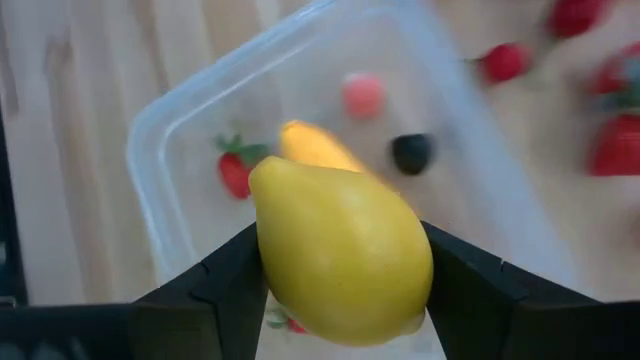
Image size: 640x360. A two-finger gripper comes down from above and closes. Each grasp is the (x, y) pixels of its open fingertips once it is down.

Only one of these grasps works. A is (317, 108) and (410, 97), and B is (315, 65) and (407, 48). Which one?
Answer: A

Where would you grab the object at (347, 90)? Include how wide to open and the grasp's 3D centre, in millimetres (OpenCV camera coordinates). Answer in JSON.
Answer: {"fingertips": [[333, 113], [395, 79]], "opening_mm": 45, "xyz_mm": [30, -55, 213]}

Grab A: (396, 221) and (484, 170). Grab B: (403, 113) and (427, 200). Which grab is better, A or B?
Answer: B

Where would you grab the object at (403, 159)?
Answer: [[374, 160], [449, 156]]

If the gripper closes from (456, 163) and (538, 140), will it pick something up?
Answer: No

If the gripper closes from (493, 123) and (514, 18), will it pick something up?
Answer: Yes

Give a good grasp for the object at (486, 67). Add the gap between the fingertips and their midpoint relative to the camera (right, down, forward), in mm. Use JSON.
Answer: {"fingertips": [[464, 54], [533, 87]], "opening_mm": 44, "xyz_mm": [105, -65, 190]}

